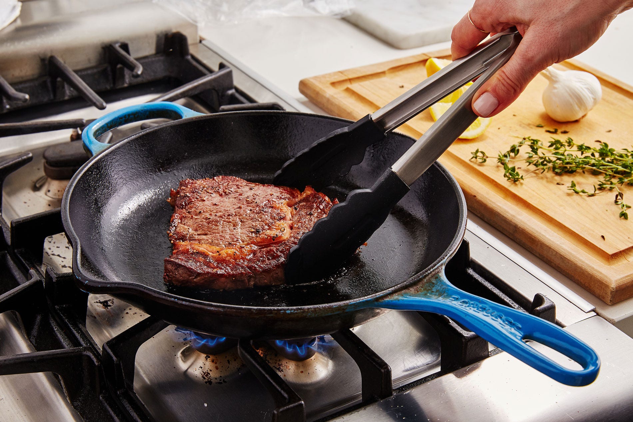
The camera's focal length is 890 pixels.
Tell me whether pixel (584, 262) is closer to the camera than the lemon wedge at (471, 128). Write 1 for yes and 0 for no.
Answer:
1
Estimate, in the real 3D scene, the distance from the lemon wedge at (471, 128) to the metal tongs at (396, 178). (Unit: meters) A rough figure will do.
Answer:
0.26
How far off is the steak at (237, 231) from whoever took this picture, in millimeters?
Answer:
620
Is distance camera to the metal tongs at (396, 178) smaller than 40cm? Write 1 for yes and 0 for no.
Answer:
0
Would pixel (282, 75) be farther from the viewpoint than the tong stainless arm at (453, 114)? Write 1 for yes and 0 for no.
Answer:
1
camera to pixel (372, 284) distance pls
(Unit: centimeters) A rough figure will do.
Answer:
59
